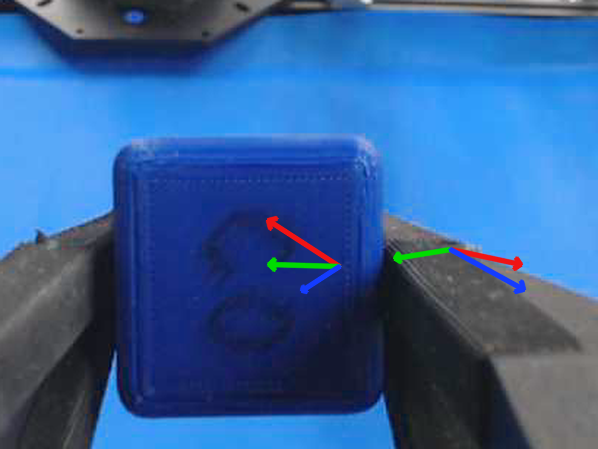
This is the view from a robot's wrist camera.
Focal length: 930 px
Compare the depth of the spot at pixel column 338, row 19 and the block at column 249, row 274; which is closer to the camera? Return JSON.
{"estimate": "block at column 249, row 274"}
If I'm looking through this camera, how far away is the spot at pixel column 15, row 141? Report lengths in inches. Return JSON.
{"estimate_in": 20.7}
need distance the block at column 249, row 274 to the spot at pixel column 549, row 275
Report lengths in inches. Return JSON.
{"estimate_in": 15.6}
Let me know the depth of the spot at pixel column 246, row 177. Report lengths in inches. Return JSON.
{"estimate_in": 5.2}
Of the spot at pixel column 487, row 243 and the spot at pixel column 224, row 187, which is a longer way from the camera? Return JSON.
{"estimate": "spot at pixel column 487, row 243"}
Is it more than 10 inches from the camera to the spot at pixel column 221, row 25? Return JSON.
{"estimate": true}
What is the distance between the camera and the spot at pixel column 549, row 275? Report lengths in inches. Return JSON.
{"estimate_in": 19.9}
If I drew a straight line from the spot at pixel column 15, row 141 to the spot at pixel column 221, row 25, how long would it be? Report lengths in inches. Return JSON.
{"estimate_in": 5.9}
